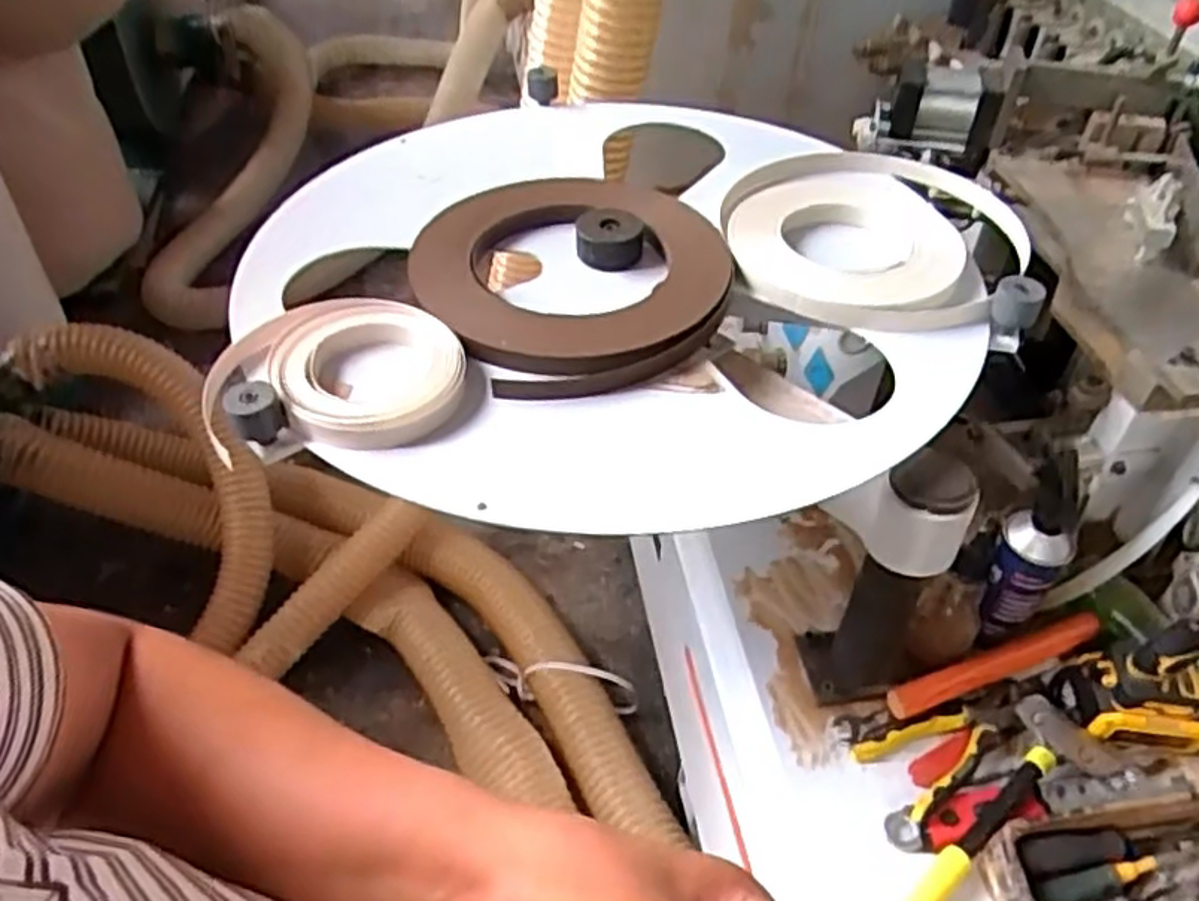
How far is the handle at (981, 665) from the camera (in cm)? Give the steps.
Edges: (888, 709), (1100, 624)
Physical size ≈ 23.8 cm
Size in pixels = √((1100 − 888)² + (709 − 624)²) = 228 px
Focal length ≈ 890 px
Distance = focal length × physical size ÷ size in pixels = 890 × 23.8 ÷ 228 = 92.9 cm
